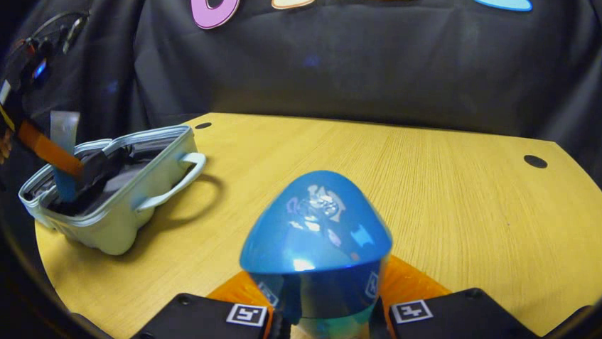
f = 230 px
Query: Need depth of the yellow wooden table at [456, 198] from the camera. In cm, please.
Result: Around 24.5 cm
Query: Need depth of the glossy blue rounded cap at [315, 234] from the camera. In cm, please.
Result: Around 7.2 cm
Query: Need depth of the surface at [212, 60] from the camera. In cm, please.
Result: Around 60.9 cm
Query: Need depth of the surface at [502, 48] from the camera. In cm, please.
Result: Around 27.6 cm
Query: Need depth of the surface at [296, 124] from the camera. In cm, please.
Result: Around 57.2 cm
